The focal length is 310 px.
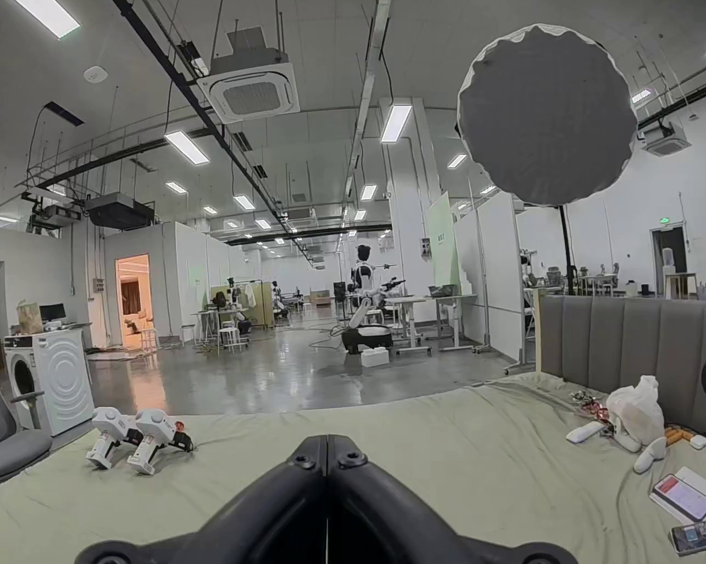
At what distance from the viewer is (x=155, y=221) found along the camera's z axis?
6910 mm

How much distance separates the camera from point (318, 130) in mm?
7329

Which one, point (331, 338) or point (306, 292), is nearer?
point (331, 338)

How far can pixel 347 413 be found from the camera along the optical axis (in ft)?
3.67

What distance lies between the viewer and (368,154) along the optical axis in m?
7.68

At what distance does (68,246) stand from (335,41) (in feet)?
25.60

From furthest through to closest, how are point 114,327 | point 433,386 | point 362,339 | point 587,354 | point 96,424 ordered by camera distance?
1. point 114,327
2. point 362,339
3. point 433,386
4. point 587,354
5. point 96,424

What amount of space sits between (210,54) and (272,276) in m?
5.53

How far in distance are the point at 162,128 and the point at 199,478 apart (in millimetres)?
7409

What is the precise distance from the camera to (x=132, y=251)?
260.27 inches

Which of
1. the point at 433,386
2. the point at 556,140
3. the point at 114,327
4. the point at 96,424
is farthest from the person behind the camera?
the point at 114,327

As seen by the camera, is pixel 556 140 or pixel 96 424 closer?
pixel 96 424

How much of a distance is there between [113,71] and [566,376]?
277.76 inches

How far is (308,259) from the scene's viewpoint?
26.770 ft

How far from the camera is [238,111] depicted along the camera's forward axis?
3.36 m

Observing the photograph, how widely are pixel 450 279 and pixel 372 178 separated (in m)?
4.95

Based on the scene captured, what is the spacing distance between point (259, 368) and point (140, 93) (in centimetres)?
574.4

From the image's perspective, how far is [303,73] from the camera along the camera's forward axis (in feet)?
17.19

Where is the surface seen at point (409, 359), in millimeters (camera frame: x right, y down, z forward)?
(729, 988, 3881)

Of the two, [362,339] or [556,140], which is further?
[362,339]

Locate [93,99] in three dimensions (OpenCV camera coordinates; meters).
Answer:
(-5.026, -3.820, 4.035)

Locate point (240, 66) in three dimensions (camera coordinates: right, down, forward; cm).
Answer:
(-113.9, -234.3, 269.0)

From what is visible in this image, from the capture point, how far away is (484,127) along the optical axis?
1.20m
